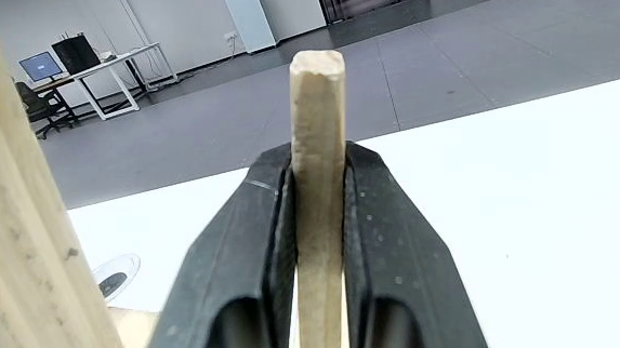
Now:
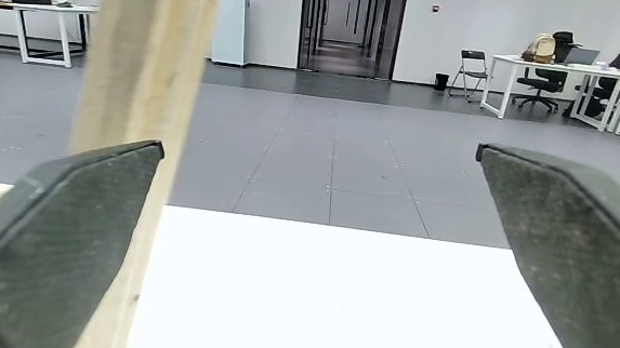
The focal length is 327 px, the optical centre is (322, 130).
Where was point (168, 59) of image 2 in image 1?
moved
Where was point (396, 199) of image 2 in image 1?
[472, 109]
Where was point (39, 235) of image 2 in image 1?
on the gripper
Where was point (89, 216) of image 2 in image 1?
on the gripper
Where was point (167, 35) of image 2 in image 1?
moved
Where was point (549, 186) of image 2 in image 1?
on the gripper
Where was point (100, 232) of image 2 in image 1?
on the gripper
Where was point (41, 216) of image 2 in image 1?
on the gripper
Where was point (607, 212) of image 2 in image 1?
on the gripper
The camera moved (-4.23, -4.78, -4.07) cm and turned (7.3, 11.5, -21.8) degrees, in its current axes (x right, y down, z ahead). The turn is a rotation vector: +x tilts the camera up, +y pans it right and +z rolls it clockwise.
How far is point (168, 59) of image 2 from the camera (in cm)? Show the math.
Same point in image 1: it moved, so can't triangulate
Depth ≈ 15.9 cm
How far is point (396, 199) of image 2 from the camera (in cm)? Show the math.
Same point in image 1: (472, 109)
Lens distortion: small
Corrected for the turn = (472, 109) rotated by (-7.3, -11.5, 21.8) degrees = (390, 192)
Shift in y = 192 − 199 = -7 px, too small to triangulate
Depth ≈ 172.3 cm
